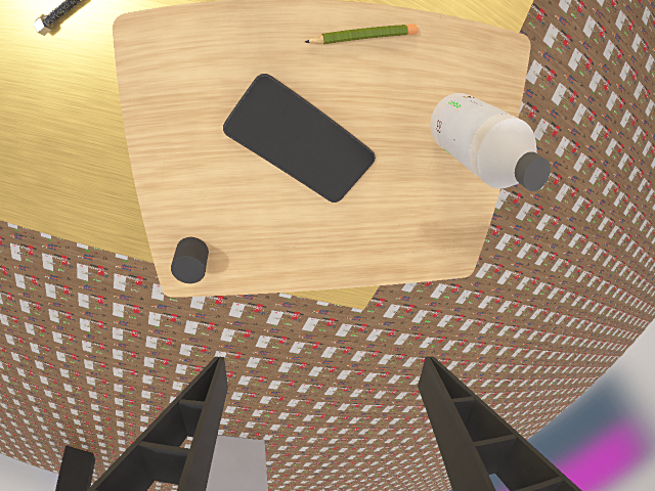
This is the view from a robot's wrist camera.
- the bolt at (x=53, y=16) observed depth: 21.0 centimetres
- the cylinder at (x=189, y=260) observed depth: 36.2 centimetres
- the phone at (x=298, y=138) observed depth: 34.0 centimetres
- the bottle at (x=489, y=142) observed depth: 27.1 centimetres
- the pencil at (x=364, y=34) observed depth: 28.8 centimetres
- the surface at (x=172, y=197) observed depth: 35.8 centimetres
